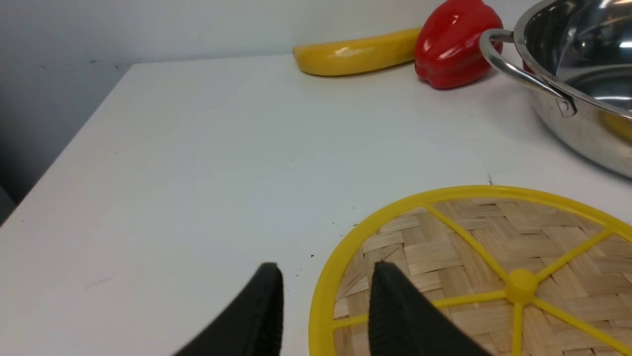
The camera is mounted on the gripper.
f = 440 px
Please report the distance between the lens and the spot at pixel column 598, row 147. No need to be exact. -> ~12in
Please compare the spot at pixel column 397, row 319 and the spot at pixel column 216, row 272 and say which is nearer to the camera. -> the spot at pixel column 397, row 319
Depth of the spot at pixel column 285, row 52 from the viewer? No need to be exact. -> ~22in
How far does the camera sit from the spot at pixel column 217, row 110? No need to be exact. -> ~18in
What's the distance to the spot at pixel column 216, row 47 from the camera position? No need to be exact. -> ~22in
Distance from the spot at pixel column 285, row 52 to the spot at pixel column 397, row 319? No need to be exact. -> ~20in
Range to the spot at pixel column 3, row 256? No need to be exact. -> ~13in
How far off is the spot at pixel column 217, row 110 from the spot at pixel column 3, row 256? No need to be exact. -> ~9in
